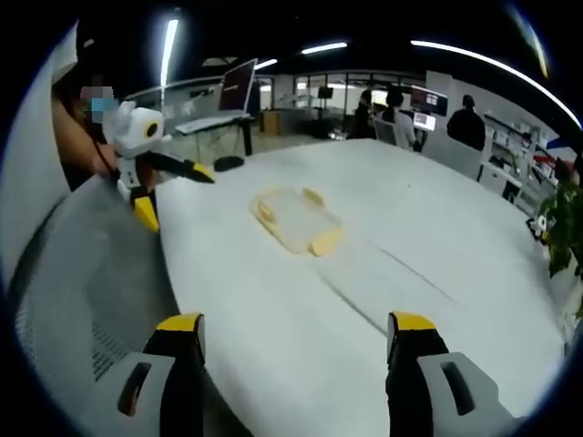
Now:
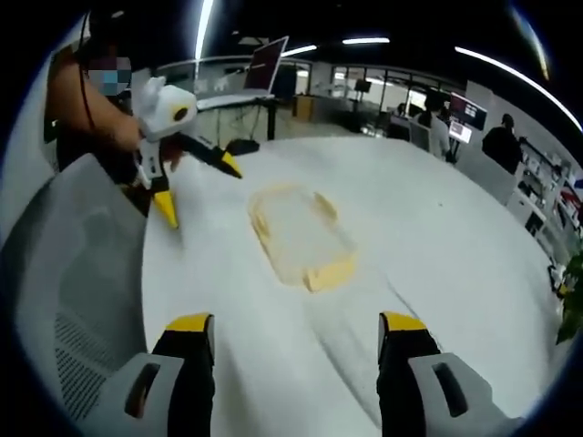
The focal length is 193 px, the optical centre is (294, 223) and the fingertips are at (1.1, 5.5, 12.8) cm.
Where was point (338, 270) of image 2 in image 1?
[333, 239]
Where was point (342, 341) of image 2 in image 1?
[349, 286]
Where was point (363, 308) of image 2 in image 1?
[360, 263]
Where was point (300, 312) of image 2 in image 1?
[310, 272]
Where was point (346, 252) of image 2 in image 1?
[336, 227]
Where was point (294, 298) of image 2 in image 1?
[304, 262]
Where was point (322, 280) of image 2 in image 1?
[321, 247]
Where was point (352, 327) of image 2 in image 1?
[356, 277]
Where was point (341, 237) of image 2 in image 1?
[330, 217]
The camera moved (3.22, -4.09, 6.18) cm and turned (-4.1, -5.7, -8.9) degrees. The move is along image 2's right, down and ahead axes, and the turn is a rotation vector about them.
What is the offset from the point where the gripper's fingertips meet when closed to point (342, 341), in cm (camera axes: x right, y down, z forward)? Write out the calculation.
Same point in image 1: (349, 286)
Lens distortion: too large to triangulate
Depth: about 15.6 cm
Right of the camera: about 4.5 cm
Down from the camera: about 11.3 cm
From the fingertips = (right, down, depth) - fingertips = (4.5, 11.3, 15.6) - (1.1, 5.5, 12.8) = (3.4, 5.8, 2.8) cm
Between the fingers? no
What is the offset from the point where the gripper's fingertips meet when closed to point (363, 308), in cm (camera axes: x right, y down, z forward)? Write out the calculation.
Same point in image 1: (360, 263)
Lens distortion: too large to triangulate
Depth: about 18.5 cm
Right of the camera: about 7.4 cm
Down from the camera: about 9.1 cm
From the fingertips = (right, down, depth) - fingertips = (7.4, 9.1, 18.5) - (1.1, 5.5, 12.8) = (6.3, 3.6, 5.7) cm
Between the fingers? no
